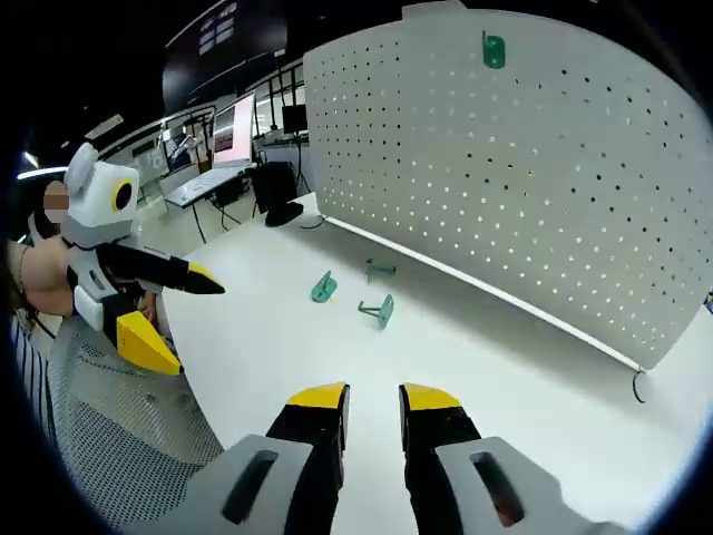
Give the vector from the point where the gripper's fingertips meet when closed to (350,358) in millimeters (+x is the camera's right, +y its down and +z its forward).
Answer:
(-33, 35, 114)

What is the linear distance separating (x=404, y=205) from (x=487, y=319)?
0.201 meters

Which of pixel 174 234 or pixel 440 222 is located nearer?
pixel 440 222

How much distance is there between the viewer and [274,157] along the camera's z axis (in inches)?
96.85

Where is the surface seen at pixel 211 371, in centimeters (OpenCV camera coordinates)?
(-19.1, 11.8, 21.8)

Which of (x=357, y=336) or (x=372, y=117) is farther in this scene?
(x=372, y=117)

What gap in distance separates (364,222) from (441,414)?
380 millimetres

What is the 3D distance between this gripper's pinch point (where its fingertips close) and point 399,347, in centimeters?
12.8

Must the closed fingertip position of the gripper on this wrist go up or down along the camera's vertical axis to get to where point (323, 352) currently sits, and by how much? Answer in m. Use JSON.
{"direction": "down", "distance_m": 0.032}

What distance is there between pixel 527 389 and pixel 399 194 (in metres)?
0.312

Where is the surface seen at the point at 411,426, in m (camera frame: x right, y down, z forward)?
(0.015, 0.055, 0.072)

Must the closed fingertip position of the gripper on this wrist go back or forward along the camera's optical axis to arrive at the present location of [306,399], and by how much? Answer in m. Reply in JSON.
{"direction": "back", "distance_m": 0.048}

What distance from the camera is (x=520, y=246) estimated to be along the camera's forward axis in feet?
0.809

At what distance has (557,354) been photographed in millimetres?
213

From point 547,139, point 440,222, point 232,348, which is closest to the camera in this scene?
point 547,139

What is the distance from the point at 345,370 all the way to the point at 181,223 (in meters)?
3.714

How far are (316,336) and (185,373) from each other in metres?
0.188

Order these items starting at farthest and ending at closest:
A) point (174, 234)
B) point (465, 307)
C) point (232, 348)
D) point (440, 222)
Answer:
point (174, 234) → point (440, 222) → point (465, 307) → point (232, 348)

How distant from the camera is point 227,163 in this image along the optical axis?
0.644 m

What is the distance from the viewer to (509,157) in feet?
0.665

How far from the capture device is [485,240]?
279 millimetres

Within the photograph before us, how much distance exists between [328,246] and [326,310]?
156 mm

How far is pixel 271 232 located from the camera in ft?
1.569

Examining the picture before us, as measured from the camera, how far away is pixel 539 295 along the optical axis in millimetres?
254

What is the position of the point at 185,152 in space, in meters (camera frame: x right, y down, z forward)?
(-3.393, -2.240, 2.879)

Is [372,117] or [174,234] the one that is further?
[174,234]

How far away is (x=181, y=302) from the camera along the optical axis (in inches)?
12.22
